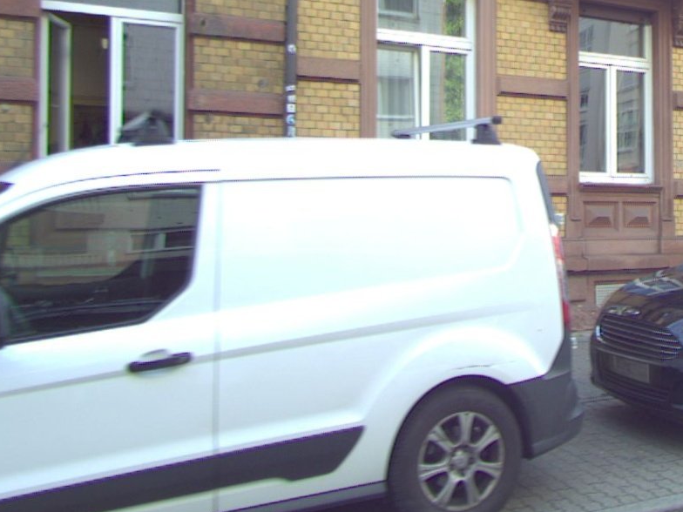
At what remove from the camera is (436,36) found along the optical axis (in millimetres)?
9258

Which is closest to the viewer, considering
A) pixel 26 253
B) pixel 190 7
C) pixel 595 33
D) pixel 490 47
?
pixel 26 253

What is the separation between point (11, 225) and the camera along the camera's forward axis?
362 centimetres

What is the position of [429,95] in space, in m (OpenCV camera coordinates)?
(1.02, -1.79, 9.91)

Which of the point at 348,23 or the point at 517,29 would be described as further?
the point at 517,29

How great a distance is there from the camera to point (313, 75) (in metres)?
8.60

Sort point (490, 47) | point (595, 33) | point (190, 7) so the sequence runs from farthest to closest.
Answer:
point (595, 33) → point (490, 47) → point (190, 7)

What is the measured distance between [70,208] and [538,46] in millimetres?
6980

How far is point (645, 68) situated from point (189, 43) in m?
5.48

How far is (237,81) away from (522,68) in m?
3.15

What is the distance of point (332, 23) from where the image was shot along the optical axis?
28.3 ft

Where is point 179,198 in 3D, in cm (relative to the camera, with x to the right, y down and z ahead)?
(-63, -23, 364)

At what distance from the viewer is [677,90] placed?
10040 millimetres

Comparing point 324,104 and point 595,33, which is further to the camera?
point 595,33

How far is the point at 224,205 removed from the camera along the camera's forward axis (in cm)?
377

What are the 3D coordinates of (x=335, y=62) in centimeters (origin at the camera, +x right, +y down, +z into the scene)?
(-4, -186, 864)

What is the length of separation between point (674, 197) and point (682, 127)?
85 centimetres

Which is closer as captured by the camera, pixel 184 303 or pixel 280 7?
pixel 184 303

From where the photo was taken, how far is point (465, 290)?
4032mm

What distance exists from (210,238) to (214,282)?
6.9 inches

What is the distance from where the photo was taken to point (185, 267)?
3.68 m

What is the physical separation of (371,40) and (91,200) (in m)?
5.95

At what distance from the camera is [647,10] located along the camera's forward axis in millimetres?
9984
